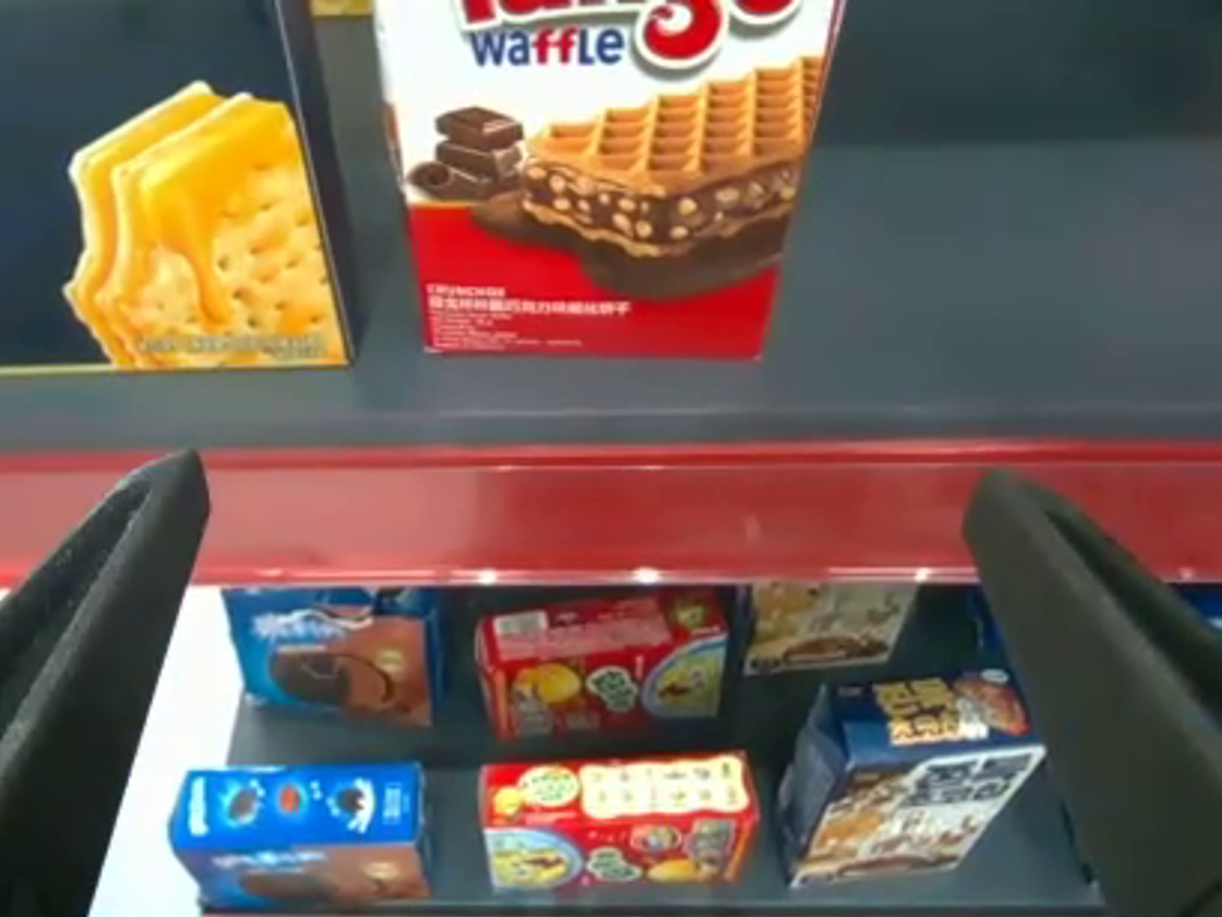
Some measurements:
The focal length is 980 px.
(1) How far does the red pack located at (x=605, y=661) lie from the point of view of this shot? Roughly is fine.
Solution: About 54 cm from the camera.
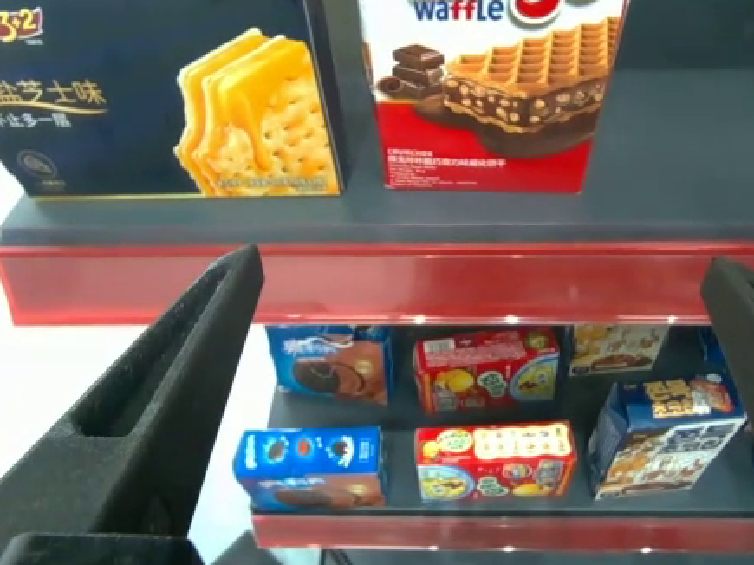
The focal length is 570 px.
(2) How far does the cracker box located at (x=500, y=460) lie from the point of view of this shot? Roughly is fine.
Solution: About 48 cm from the camera.
